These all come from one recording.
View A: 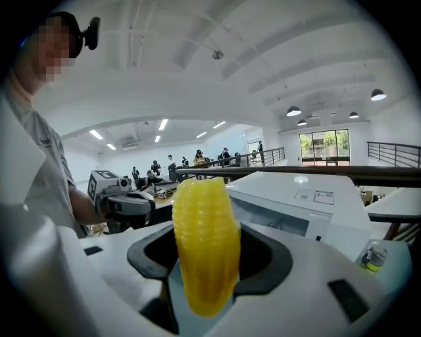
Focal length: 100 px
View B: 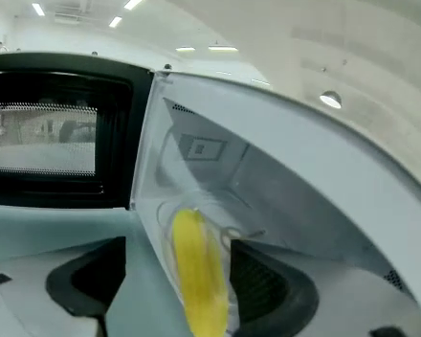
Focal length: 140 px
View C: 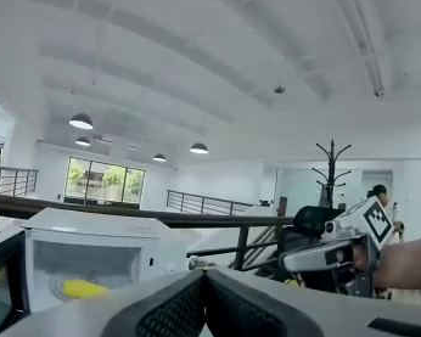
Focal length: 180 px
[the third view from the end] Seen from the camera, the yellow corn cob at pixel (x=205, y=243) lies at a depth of 0.07 m.
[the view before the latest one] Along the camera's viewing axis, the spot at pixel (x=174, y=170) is 0.27 m out.
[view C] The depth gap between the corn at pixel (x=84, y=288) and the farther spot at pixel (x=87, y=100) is 3.98 m.
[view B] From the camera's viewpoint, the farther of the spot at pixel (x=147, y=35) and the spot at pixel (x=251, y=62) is the spot at pixel (x=147, y=35).
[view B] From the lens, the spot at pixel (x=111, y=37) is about 2.91 m away.
